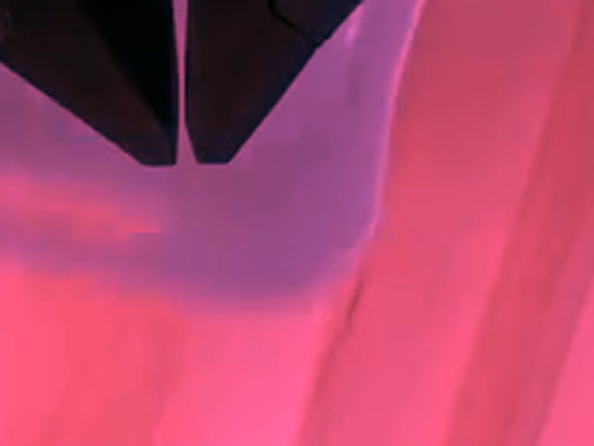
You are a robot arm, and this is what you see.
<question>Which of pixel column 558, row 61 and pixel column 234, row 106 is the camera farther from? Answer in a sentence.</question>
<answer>Depth comparison of pixel column 558, row 61 and pixel column 234, row 106: the farther is pixel column 558, row 61.</answer>
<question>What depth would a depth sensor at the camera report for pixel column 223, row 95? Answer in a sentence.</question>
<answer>The image puts pixel column 223, row 95 at a depth of 85 mm.</answer>
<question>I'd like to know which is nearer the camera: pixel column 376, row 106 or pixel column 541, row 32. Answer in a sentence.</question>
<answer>Between pixel column 376, row 106 and pixel column 541, row 32, the lens is nearest to pixel column 376, row 106.</answer>
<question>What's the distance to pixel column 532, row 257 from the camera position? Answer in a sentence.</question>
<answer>The depth of pixel column 532, row 257 is 255 mm.</answer>
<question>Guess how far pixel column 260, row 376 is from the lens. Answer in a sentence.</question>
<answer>Pixel column 260, row 376 lies at roughly 273 mm from the camera.</answer>
